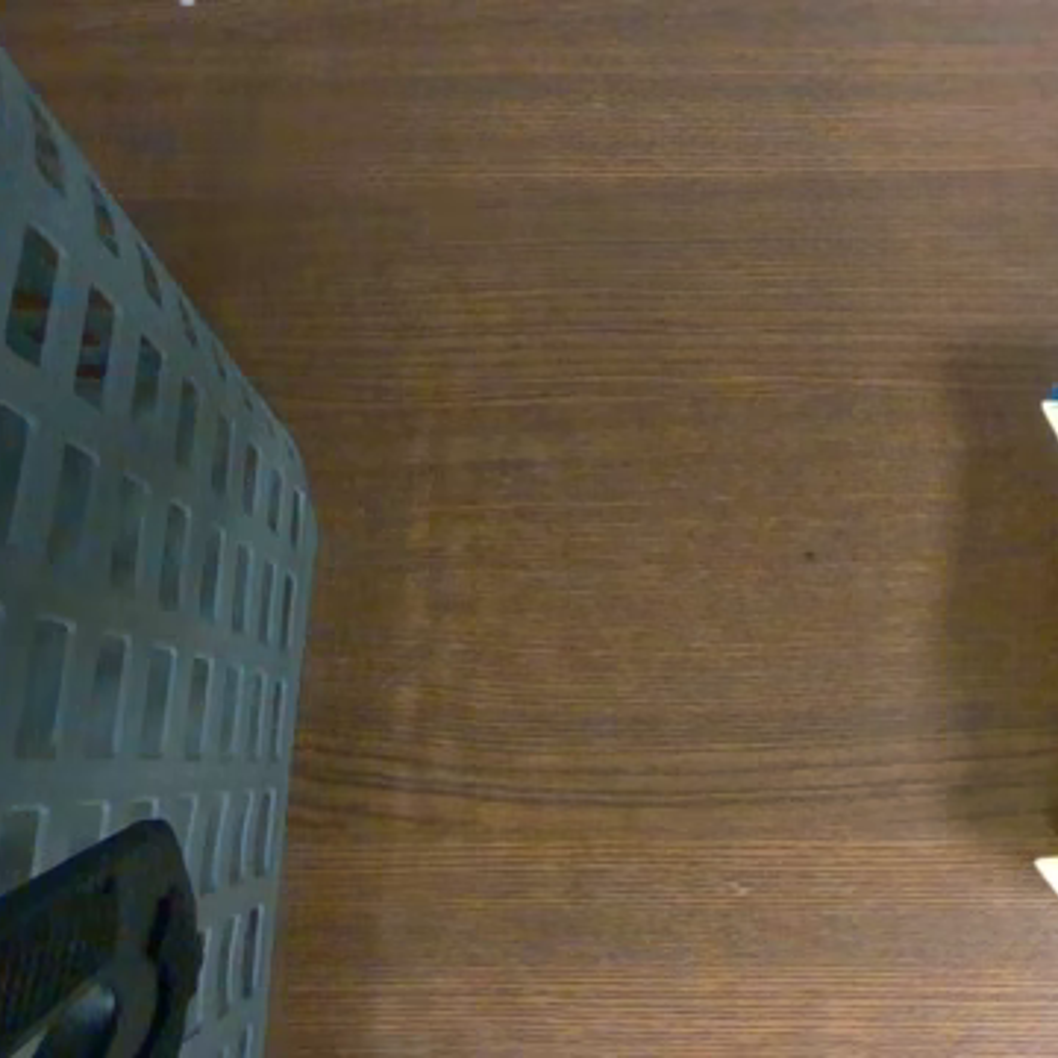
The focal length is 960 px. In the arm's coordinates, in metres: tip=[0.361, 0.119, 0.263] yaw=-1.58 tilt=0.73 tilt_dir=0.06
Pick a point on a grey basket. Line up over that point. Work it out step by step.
Grey basket: at (13, 665)
Spot straight below the gripper: (704, 815)
Error right in the picture ≈ -0.122 m
Error up in the picture ≈ 0.028 m
Picture right, in the arm's axes = (cos(yaw), sin(yaw)) = (cos(-1.58), sin(-1.58)) = (-0.009, -1.000)
Picture up, in the arm's axes = (-sin(yaw), cos(yaw)) = (1.000, -0.009)
Move = error right × picture right + error up × picture up = -0.122 × (-0.009, -1.000) + 0.028 × (1.000, -0.009) = (0.029, 0.122) m
New position = tip + move = (0.361, 0.119) + (0.029, 0.122) = (0.390, 0.241) m
Distance to move = √(0.029² + 0.122²) = 0.125 m
Lined up before the move (within 0.02 m)? 0.125 ≥ 0.02, so no
